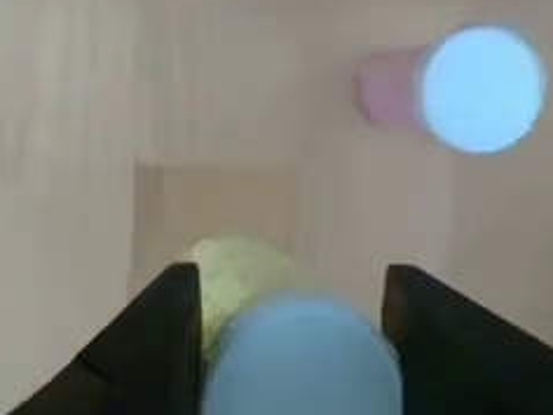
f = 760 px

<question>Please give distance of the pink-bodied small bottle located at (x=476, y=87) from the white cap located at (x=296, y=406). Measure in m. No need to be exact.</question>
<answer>Roughly 0.09m.</answer>
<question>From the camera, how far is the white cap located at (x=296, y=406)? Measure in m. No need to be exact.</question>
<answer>Roughly 0.09m.</answer>
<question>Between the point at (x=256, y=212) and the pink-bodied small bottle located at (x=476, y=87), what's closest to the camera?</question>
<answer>The pink-bodied small bottle located at (x=476, y=87).</answer>
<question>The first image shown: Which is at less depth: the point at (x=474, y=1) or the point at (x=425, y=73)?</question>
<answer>The point at (x=425, y=73).</answer>
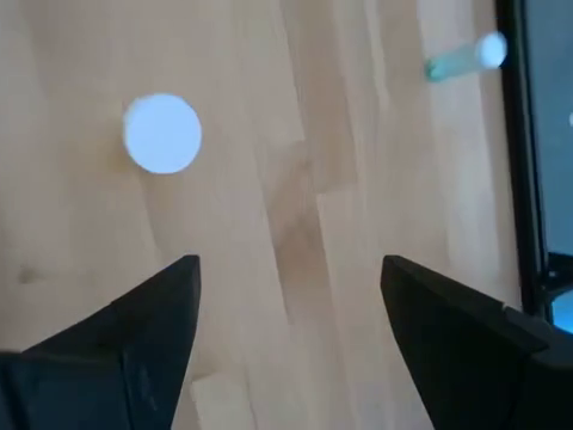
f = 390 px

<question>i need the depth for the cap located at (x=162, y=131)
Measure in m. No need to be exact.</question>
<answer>Roughly 0.21m.</answer>
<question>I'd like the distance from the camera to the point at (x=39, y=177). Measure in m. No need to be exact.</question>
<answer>Roughly 0.24m.</answer>
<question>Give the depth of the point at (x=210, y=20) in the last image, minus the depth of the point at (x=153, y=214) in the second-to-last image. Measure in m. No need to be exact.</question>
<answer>0.07m.</answer>
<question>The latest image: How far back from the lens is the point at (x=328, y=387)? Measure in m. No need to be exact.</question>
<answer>Roughly 0.36m.</answer>
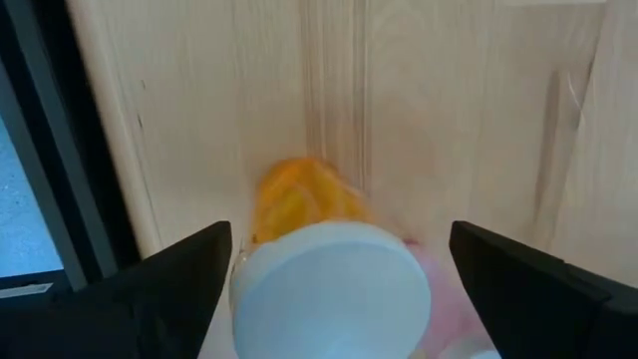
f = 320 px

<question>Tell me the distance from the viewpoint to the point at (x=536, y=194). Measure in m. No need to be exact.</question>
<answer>Roughly 0.15m.</answer>
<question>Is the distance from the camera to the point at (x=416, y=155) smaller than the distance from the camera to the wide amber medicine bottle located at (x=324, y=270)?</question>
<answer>No.</answer>
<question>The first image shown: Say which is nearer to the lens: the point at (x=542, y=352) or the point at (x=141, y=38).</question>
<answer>The point at (x=542, y=352).</answer>
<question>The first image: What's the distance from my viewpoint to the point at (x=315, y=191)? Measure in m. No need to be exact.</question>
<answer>Roughly 0.22m.</answer>
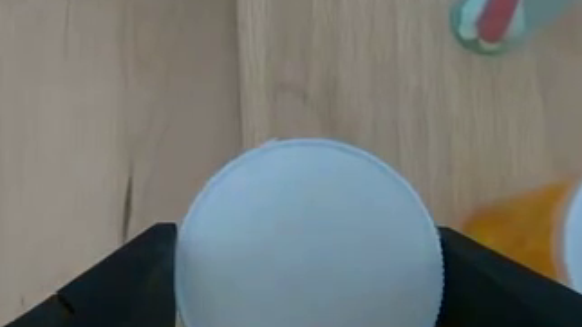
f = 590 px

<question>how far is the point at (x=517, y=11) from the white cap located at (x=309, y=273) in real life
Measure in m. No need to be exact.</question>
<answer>Roughly 0.11m.</answer>
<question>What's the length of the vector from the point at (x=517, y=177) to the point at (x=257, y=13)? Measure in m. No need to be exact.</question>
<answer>Roughly 0.09m.</answer>
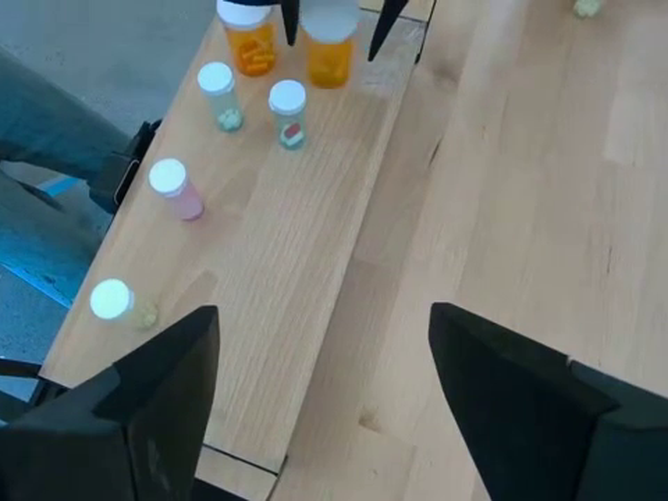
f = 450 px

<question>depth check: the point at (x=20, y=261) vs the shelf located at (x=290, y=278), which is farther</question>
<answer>The point at (x=20, y=261).</answer>
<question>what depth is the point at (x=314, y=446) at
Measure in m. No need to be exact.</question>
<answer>Roughly 0.36m.</answer>
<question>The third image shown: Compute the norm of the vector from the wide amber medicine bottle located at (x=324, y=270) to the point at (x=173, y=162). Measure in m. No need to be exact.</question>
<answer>Roughly 0.08m.</answer>
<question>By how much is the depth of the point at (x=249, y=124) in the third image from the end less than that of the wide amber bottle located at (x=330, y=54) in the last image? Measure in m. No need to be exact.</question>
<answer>0.24m.</answer>
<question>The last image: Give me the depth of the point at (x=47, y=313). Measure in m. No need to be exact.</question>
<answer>Roughly 1.14m.</answer>
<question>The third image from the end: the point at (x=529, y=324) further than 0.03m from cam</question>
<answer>Yes.</answer>
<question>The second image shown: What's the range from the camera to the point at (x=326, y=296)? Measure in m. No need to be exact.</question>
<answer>Roughly 0.35m.</answer>
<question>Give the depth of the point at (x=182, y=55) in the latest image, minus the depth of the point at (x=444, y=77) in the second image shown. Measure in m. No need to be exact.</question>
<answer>1.07m.</answer>
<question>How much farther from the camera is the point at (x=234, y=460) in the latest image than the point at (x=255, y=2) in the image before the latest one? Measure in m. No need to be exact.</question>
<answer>0.12m.</answer>
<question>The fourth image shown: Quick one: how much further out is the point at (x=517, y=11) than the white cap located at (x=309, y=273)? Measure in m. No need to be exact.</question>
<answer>Roughly 0.07m.</answer>
